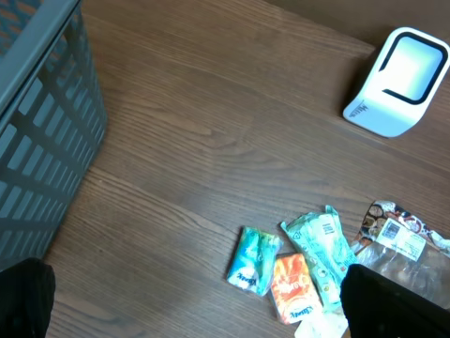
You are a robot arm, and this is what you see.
Query: What distance is the pale green packet at (x=313, y=231) from the robot's fingertips?
Result: approximately 349 millimeters
Query: Is the barcode at (x=391, y=231) at a distance of less than 270 millimeters from the tips of the gripper fingers?
Result: nope
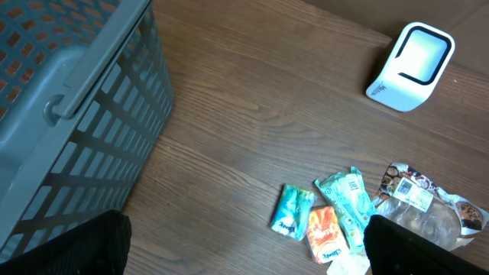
Query: What distance is the grey slatted basket at (x=87, y=95) from the robot's fingertips?
Result: approximately 137 millimeters
Query: Is the white barcode scanner at (x=401, y=88) at a distance of less than 600 millimeters from the tips of the gripper fingers?
Result: yep
